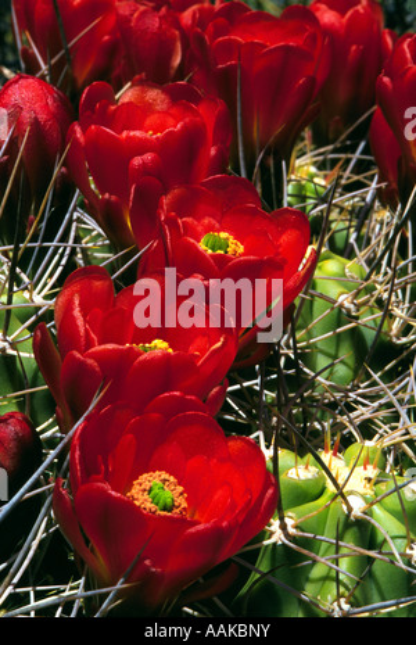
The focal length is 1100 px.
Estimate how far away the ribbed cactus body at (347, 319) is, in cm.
34.9
